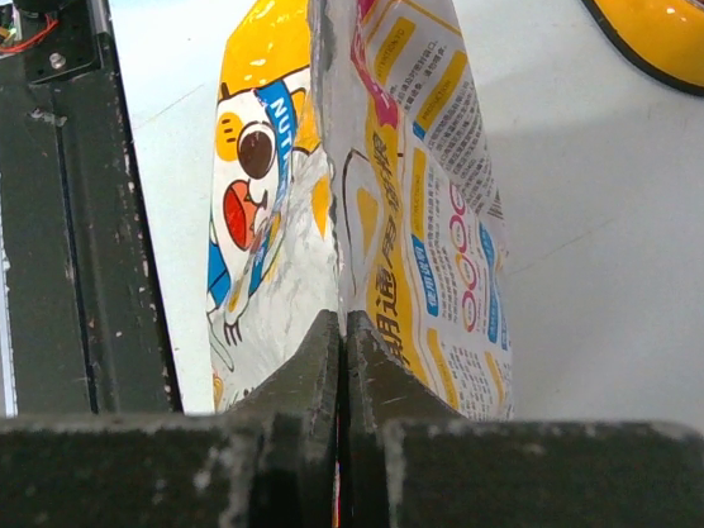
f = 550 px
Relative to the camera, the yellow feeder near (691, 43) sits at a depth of 42.9 cm.
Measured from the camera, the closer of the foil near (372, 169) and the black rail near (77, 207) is the foil.
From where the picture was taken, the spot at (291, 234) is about 17.9 cm away.
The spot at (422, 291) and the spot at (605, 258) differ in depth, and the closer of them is the spot at (422, 291).
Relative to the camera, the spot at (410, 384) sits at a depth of 9.4 cm.
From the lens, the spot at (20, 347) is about 42.6 cm away.
